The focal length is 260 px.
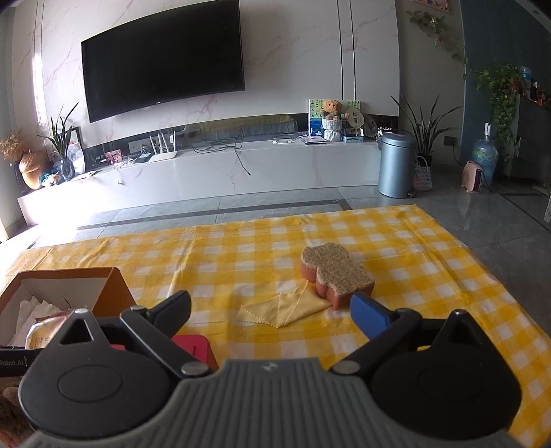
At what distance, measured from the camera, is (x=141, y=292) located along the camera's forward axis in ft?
1.22

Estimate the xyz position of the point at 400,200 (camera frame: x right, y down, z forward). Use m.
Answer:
(0.827, -0.206, 1.511)

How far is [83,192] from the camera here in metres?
1.54

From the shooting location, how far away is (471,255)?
0.39m

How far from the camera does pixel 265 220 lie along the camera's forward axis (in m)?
0.55

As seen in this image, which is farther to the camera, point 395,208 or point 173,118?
point 173,118

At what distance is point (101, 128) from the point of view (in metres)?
1.56

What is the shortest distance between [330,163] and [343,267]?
1.39 meters

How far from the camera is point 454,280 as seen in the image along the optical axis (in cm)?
34.1

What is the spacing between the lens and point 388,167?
58.16 inches

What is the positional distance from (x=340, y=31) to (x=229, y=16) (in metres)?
0.76

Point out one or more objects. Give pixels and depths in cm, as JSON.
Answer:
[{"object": "box", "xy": [69, 286], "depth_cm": 25.5}, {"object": "folded yellow cloth", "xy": [282, 310], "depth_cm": 33.2}, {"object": "yellow checked tablecloth", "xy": [430, 276], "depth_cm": 35.9}]

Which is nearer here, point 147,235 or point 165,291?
point 165,291

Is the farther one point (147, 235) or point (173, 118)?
point (173, 118)

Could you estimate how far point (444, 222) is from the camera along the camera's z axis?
1.24m

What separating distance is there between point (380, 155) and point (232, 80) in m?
1.06

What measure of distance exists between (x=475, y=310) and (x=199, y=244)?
0.49 metres

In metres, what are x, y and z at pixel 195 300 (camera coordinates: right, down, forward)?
(-0.110, 0.098, 0.354)
